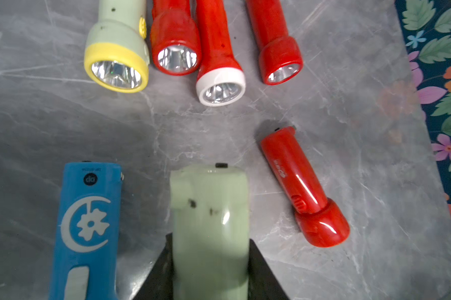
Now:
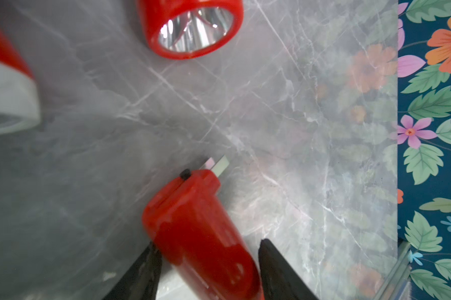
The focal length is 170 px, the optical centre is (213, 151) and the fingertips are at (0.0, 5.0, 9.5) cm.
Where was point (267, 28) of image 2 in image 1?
[309, 71]
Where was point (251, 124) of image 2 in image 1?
[304, 118]
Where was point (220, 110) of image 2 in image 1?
[287, 108]
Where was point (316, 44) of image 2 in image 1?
[340, 79]
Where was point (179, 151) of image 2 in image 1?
[270, 124]
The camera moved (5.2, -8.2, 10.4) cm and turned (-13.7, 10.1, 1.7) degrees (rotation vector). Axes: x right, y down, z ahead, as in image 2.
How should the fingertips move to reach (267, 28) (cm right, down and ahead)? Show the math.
Same point in image 1: (309, 71)
Lens distortion: small
With the camera's turn undone = (309, 71) rotated by (13.7, -10.1, -1.7) degrees = (281, 21)
Parallax in x = 281 - 267 = 14 px
Pixels from centre = 281 - 213 = 68 px
Depth = (focal length × move right - pixels from centre × move ahead) / parallax = (170 × 5.2 - 68 × 10.4) / 14 = (884 - 707.2) / 14 = 176.8 / 14 = 12.6 cm
Right of the camera ≈ 4.0 cm
Down from the camera ≈ -8.6 cm
Offset = (right, down, depth) - fingertips = (4.0, -8.6, 12.6) - (0.0, 5.0, 9.5) = (4.0, -13.6, 3.1) cm
Between the fingers? no
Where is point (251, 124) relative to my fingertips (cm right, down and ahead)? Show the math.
Same point in image 1: (304, 118)
Lens distortion: small
With the camera's turn undone = (304, 118) rotated by (13.7, -10.1, -1.7) degrees = (272, 75)
Parallax in y = 75 - 124 = -49 px
Pixels from centre = 75 - 151 = -76 px
Depth = (focal length × move down - pixels from centre × move ahead) / parallax = (170 × (-8.2) - (-76) × 10.4) / (-49) = (-1394 - (-790.4)) / (-49) = -603.6 / (-49) = 12.3 cm
Right of the camera = (x - centre x) × depth / focal length = (251 - 213) × 12.3 / 170 = 2.7 cm
Down from the camera = (y - centre y) × depth / focal length = (124 - 151) × 12.3 / 170 = -2.0 cm
Offset = (right, down, depth) - fingertips = (2.7, -2.0, 12.3) - (0.0, 5.0, 9.5) = (2.7, -7.0, 2.8) cm
Between the fingers? no
